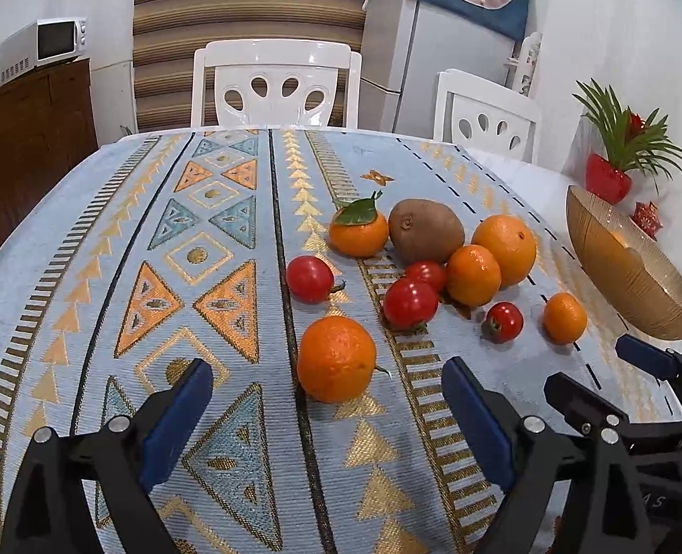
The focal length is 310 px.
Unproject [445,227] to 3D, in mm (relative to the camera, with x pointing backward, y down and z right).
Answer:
(-211, -36, 75)

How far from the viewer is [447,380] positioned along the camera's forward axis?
113mm

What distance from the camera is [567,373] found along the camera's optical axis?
18.2cm

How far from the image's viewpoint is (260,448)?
0.411 feet

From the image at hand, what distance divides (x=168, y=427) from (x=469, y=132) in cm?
81.4

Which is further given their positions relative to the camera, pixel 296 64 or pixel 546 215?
pixel 296 64

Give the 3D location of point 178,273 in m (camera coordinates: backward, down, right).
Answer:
(-0.200, -0.003, -0.118)

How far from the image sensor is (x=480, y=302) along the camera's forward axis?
0.660ft

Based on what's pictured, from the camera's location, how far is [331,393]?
13.2 cm

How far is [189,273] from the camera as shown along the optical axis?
20.2 centimetres

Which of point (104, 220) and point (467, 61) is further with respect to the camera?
point (467, 61)

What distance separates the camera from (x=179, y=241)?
22.7 centimetres

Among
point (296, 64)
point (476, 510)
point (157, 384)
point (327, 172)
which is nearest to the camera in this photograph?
point (476, 510)

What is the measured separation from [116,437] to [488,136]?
86.2 cm

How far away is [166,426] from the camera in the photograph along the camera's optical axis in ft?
0.230

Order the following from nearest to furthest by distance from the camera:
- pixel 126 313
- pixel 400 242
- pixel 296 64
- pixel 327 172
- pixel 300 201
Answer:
pixel 126 313 → pixel 400 242 → pixel 300 201 → pixel 327 172 → pixel 296 64

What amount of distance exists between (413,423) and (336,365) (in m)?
0.060

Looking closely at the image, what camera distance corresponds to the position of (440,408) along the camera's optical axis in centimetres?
15.5

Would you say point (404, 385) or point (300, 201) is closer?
point (404, 385)

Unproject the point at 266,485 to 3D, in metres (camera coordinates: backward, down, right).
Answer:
(-0.112, 0.095, -0.033)

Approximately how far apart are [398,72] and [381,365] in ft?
3.779

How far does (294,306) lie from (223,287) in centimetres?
5.2

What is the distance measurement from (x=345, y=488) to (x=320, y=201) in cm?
25.3
